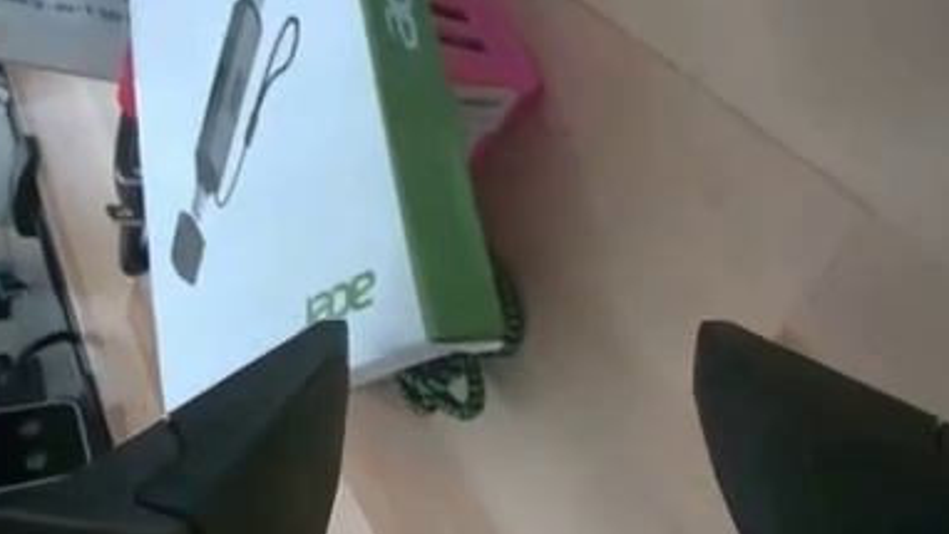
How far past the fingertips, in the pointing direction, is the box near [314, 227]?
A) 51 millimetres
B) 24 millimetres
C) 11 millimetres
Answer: B)
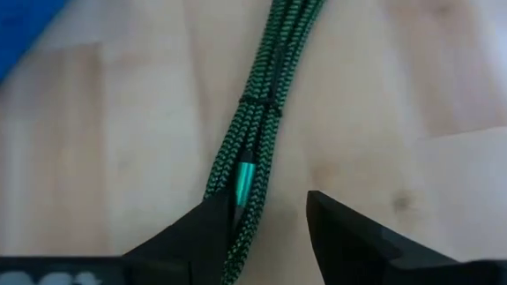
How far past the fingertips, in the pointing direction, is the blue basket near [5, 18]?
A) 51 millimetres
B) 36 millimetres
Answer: B)
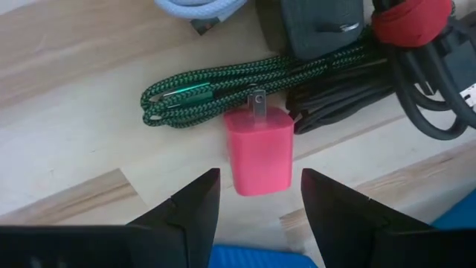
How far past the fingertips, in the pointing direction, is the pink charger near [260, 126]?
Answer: 16 millimetres
